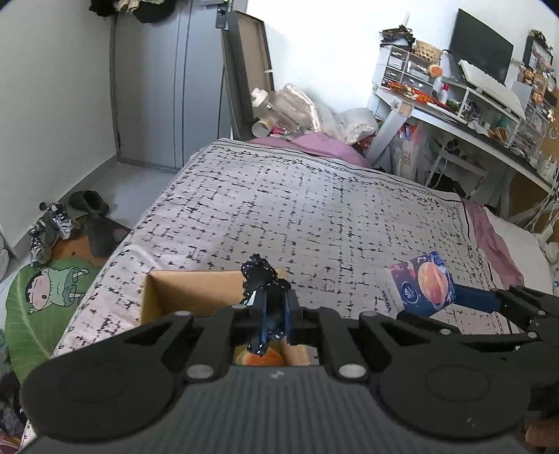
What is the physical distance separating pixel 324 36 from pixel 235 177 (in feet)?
2.699

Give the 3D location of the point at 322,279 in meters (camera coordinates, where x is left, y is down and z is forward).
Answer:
(-0.072, 0.072, 0.397)

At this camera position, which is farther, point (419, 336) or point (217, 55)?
point (217, 55)

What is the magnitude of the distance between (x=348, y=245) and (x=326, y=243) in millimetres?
40

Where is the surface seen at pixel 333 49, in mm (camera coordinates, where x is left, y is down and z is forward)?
(-243, -786, 888)

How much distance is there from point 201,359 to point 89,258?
43.49 inches

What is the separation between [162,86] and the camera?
43.72 inches

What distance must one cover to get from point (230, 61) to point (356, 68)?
56.6 centimetres

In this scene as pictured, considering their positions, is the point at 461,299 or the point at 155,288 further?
the point at 155,288

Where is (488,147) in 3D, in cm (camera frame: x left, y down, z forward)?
(-69.8, -28.2, 60.6)

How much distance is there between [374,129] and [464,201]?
390mm

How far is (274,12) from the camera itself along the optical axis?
2.684 ft

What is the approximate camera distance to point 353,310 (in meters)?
0.354

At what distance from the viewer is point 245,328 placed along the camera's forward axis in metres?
0.097

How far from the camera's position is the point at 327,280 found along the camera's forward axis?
0.395 metres

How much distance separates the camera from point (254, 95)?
0.785 m

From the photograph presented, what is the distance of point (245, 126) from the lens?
0.829 metres

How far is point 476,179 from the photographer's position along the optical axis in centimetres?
94.5

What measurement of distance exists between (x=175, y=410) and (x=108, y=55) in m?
1.662

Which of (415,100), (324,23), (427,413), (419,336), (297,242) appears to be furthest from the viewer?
(324,23)

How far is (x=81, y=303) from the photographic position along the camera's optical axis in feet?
0.958

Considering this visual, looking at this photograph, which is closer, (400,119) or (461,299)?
(461,299)

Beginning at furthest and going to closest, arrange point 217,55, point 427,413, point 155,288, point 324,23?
point 217,55 → point 324,23 → point 155,288 → point 427,413
